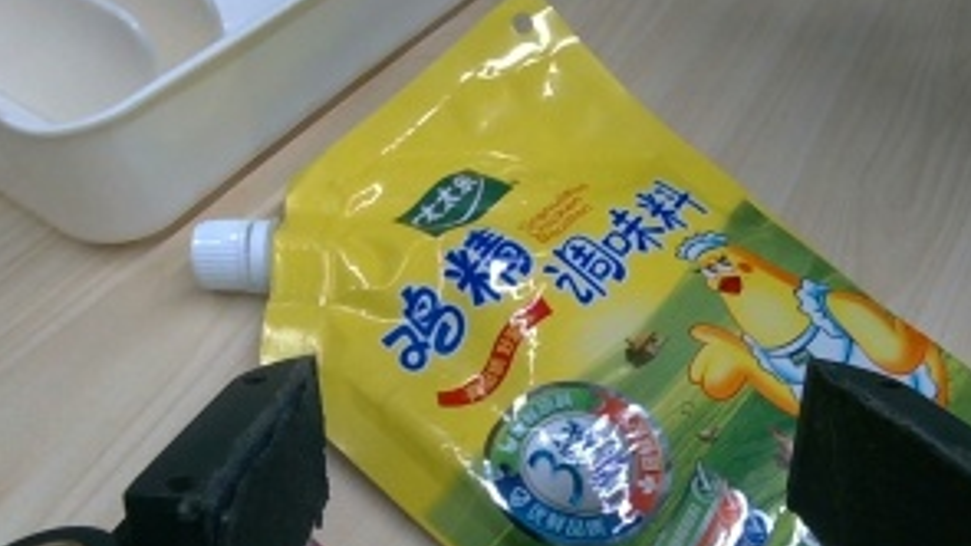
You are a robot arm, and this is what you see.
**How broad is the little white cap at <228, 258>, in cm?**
roughly 2.1cm

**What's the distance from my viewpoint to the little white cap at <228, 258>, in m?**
Looks like 0.193m.

